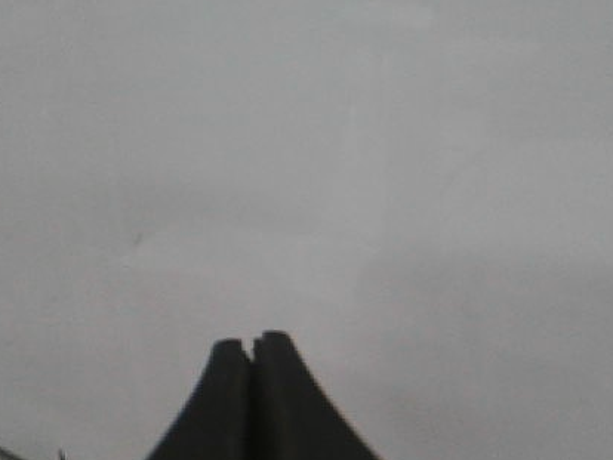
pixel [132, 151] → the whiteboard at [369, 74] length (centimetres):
8.6
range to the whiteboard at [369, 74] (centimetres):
17.6
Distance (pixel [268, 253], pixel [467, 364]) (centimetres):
6.3
